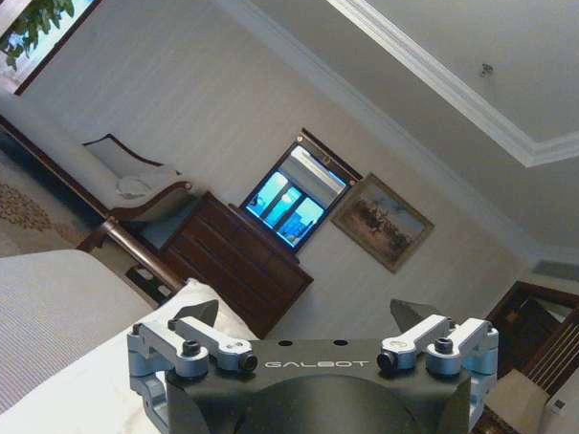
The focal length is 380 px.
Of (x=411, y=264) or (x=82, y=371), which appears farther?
(x=411, y=264)

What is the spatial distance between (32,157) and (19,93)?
2.338 ft

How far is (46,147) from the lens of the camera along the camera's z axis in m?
2.860

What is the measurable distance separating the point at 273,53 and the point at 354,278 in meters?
2.307

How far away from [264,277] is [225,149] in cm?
131.8

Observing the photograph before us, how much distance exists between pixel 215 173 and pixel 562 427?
10.416 feet

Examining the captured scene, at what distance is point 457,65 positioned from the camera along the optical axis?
2492 millimetres

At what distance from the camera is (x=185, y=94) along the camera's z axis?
11.875ft

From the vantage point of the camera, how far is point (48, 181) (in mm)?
3225

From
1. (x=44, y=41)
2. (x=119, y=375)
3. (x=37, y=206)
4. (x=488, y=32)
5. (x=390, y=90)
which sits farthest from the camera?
(x=44, y=41)

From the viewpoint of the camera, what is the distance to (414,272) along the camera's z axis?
3.641 meters

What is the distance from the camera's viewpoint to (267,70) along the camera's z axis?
3.638m

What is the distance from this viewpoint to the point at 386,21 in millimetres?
2578

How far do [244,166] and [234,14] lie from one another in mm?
1464

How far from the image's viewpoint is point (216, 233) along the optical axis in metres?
3.120

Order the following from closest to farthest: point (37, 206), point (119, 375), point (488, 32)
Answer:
point (119, 375) → point (488, 32) → point (37, 206)

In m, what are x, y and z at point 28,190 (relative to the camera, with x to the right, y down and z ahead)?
(-1.938, -0.195, 2.766)

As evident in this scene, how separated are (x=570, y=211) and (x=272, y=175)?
7.909ft

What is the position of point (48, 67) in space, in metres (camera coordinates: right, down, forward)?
(-2.306, -1.433, 3.580)

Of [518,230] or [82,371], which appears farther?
[518,230]

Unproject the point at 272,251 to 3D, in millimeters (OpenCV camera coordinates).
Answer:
(-141, 291, 3117)

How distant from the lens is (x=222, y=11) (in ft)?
11.924
